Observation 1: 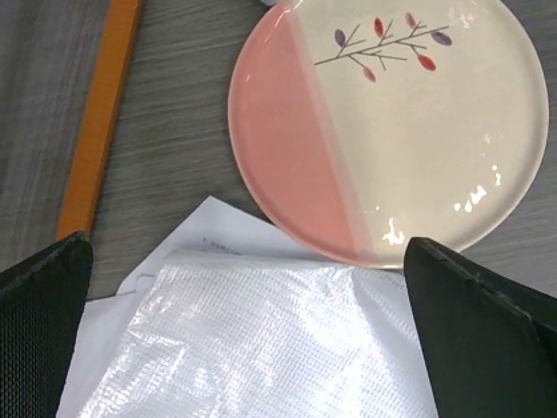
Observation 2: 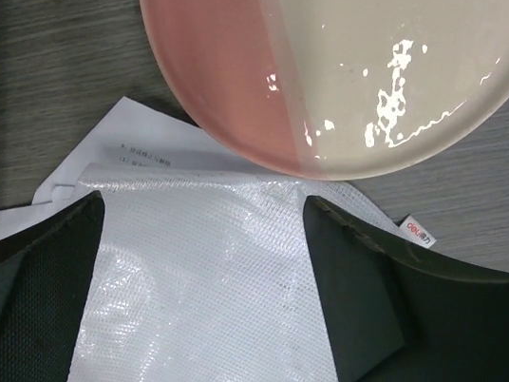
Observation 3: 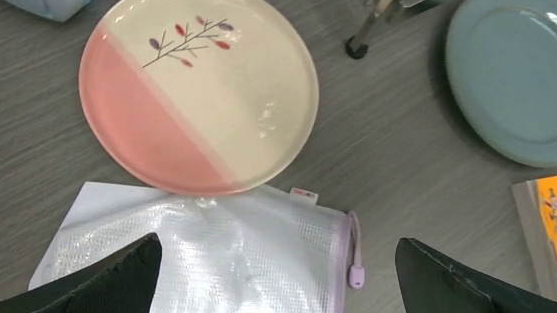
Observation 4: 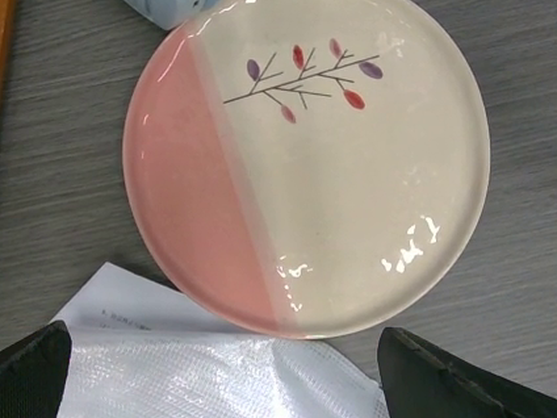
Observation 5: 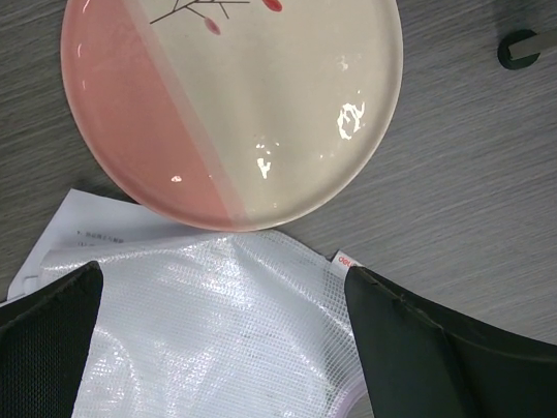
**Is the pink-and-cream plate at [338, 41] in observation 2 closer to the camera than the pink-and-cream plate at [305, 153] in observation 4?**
yes

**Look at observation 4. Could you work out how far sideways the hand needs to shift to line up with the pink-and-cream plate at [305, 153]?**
4.3 centimetres to the right

